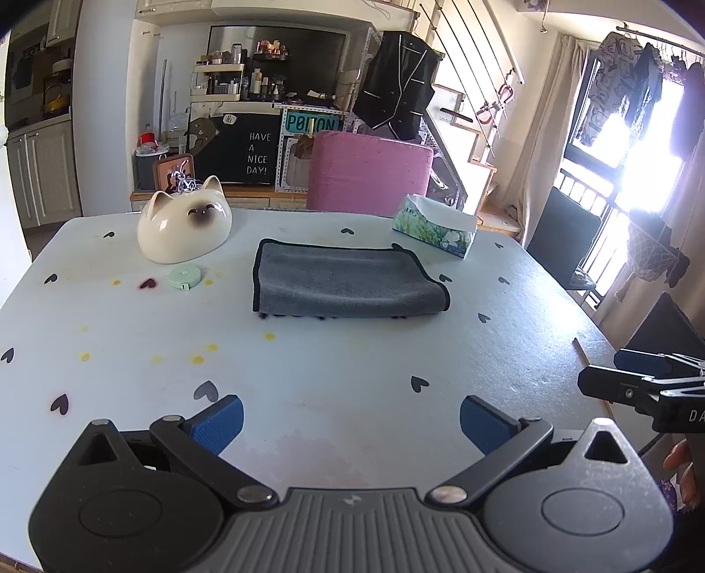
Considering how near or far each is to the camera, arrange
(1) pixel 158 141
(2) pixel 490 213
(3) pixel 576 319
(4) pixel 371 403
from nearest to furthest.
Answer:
(4) pixel 371 403 < (3) pixel 576 319 < (1) pixel 158 141 < (2) pixel 490 213

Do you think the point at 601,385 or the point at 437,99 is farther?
the point at 437,99

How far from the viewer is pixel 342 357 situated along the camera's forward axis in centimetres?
40.3

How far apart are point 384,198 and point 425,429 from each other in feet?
5.807

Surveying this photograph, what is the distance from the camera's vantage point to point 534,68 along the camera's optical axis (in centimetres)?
187.6

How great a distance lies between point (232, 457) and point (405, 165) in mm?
1906

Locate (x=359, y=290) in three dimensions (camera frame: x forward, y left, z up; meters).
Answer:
(0.498, -0.013, 0.046)

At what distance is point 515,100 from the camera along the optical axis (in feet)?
6.957

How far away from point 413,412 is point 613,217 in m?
2.671

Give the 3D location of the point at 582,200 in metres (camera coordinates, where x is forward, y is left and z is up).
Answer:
(2.129, -1.948, 1.015)

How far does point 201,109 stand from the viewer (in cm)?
153.9

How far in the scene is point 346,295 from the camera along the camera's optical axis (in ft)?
1.571

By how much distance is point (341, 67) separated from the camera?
5.918 feet

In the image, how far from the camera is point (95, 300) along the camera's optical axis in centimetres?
37.8

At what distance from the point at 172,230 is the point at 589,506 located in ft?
1.775

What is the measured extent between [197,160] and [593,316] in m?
3.034

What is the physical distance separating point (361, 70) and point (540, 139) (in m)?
1.774

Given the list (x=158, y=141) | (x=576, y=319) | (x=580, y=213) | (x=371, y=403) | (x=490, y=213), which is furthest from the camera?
(x=490, y=213)

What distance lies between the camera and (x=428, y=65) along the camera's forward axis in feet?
4.888

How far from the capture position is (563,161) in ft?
7.186

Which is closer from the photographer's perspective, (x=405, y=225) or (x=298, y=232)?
(x=298, y=232)

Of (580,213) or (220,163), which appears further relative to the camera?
(220,163)

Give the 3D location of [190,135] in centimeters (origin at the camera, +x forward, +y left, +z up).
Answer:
(162.8, 99.9, 115.8)
